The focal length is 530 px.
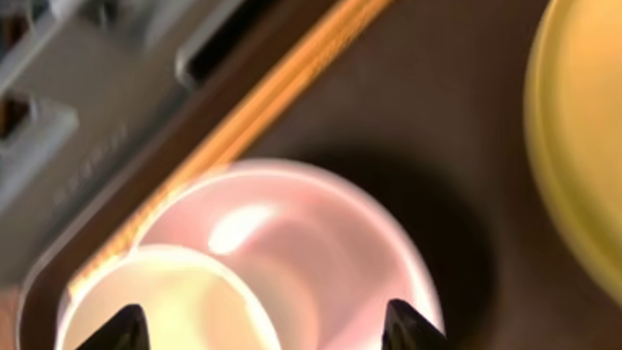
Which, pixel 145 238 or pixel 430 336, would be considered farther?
pixel 145 238

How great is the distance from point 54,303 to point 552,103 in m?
0.24

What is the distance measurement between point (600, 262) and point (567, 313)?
0.03 meters

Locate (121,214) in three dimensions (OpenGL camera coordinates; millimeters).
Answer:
(-91, -19, -247)

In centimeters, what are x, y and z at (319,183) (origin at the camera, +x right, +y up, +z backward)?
(0.3, -0.3, -18.6)

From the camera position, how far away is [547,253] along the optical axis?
21.5cm

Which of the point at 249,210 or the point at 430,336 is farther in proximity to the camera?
the point at 249,210

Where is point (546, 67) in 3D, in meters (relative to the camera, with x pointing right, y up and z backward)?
(0.087, 0.040, -0.204)

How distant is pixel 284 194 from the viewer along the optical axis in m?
0.20

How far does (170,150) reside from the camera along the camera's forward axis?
24.1 centimetres

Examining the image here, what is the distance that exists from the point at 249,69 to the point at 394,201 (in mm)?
85

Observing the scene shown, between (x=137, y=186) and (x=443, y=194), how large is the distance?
0.14 m

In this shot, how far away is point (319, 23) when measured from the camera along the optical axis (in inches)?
9.11

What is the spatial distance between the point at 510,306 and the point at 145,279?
5.62 inches

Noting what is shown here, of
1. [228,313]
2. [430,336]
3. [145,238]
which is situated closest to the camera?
[430,336]

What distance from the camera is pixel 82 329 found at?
158 mm

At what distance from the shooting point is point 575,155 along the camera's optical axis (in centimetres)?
20.6

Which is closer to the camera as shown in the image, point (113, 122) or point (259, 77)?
point (113, 122)

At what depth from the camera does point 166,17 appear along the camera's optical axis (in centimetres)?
19.0

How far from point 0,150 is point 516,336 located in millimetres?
213

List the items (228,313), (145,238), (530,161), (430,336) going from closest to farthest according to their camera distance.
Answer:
(430,336) < (228,313) < (145,238) < (530,161)

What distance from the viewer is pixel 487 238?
21.9 centimetres

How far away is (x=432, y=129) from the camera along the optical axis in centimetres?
22.5
